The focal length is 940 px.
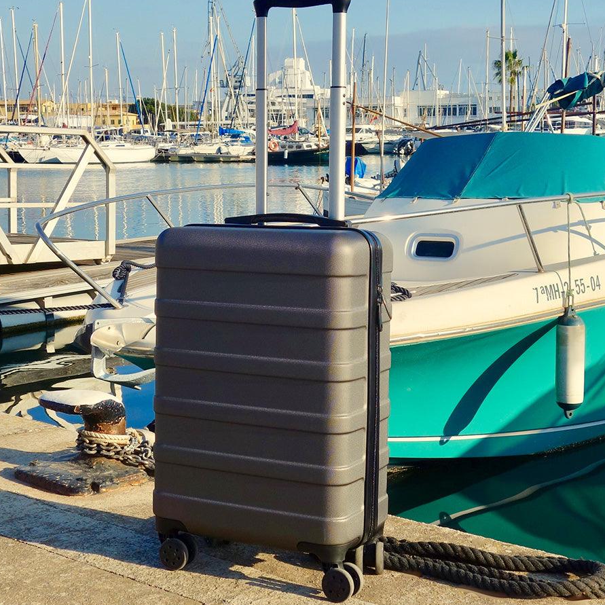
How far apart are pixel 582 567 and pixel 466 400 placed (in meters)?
2.88

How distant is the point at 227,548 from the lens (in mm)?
3267

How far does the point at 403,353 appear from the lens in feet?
18.4

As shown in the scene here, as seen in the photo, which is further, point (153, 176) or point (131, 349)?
point (153, 176)

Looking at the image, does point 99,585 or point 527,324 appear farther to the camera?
point 527,324

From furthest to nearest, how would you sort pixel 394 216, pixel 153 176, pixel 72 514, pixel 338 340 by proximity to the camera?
1. pixel 153 176
2. pixel 394 216
3. pixel 72 514
4. pixel 338 340

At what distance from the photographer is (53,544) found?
329cm

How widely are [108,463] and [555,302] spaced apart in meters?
3.27

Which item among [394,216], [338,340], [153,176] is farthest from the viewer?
[153,176]

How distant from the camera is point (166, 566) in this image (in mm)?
3078

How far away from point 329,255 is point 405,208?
4684mm

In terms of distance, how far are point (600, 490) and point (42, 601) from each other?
15.4 feet

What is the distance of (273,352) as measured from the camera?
2872 millimetres

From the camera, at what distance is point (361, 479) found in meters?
2.94

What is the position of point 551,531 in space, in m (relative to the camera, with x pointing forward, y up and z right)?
(5.88, -1.43, 1.56)

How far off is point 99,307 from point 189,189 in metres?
1.26

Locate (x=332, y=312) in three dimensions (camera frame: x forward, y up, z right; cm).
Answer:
(279, -3, 9)

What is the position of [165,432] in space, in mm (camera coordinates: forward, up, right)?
(3067, -428, -450)

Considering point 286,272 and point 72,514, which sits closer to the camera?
point 286,272

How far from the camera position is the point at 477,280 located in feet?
20.8

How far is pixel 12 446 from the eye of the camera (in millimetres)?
4499

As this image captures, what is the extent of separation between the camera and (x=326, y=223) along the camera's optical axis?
10.1ft

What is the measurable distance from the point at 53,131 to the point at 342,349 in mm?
9597
